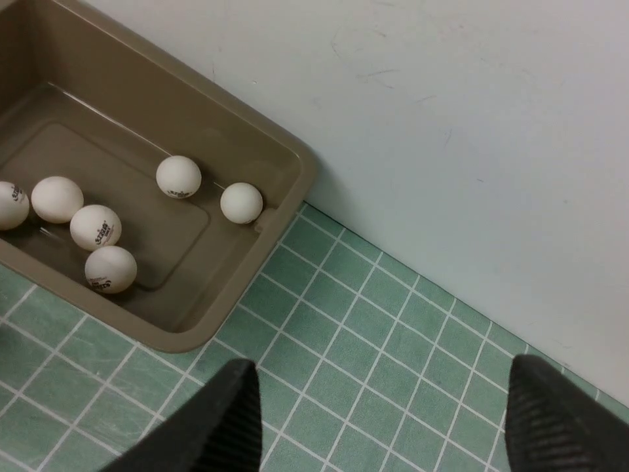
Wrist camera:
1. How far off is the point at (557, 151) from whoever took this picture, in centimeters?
42.3
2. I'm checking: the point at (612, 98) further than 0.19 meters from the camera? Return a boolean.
True
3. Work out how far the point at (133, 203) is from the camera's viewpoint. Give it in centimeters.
57.0
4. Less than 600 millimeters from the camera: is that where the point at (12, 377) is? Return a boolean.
True
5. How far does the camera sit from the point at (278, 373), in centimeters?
54.2
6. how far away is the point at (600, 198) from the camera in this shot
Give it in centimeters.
43.5
